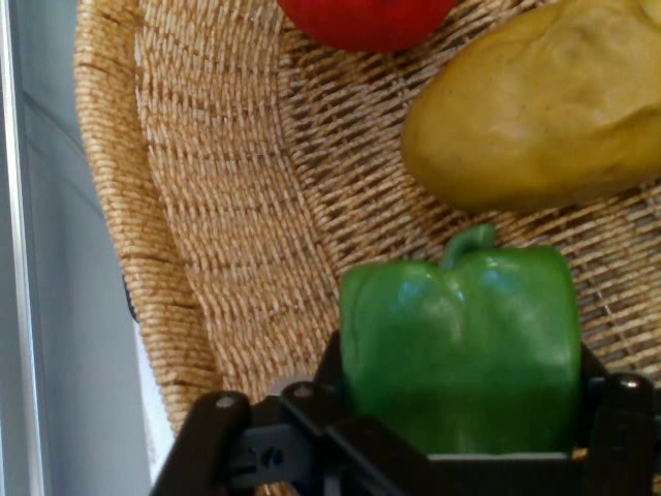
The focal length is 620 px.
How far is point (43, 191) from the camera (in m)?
0.536
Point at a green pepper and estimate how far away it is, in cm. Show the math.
Position in the image: (462, 346)
Opposite edges: (341, 339), (579, 339)
Size in the image = 579 - 341 = 238 px
Actual size: about 5.6 cm
Depth = focal length * actual size / size in the image = 620 * 5.6 / 238 = 14.6 cm
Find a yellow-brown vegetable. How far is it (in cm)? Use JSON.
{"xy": [542, 116], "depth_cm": 16.5}
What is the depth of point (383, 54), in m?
0.253
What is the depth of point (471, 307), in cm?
14.7
